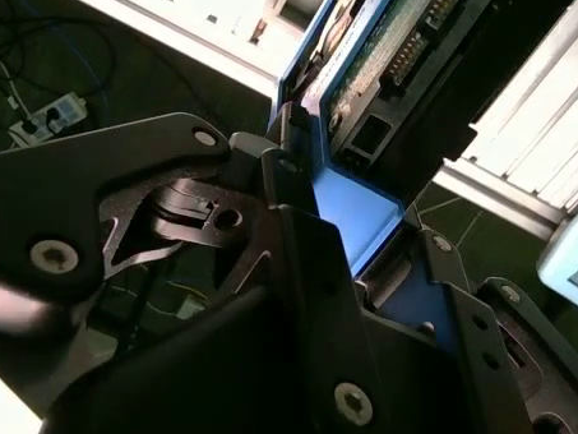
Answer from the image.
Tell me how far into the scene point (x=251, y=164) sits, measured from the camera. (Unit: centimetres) 12 cm.
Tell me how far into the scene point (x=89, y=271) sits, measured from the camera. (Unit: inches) 3 in.
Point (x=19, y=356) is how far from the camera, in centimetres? 7 cm.
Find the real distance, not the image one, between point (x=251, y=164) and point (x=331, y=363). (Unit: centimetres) 6 cm.
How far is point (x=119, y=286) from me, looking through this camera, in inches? 65 in.
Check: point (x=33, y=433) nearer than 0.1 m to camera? Yes.
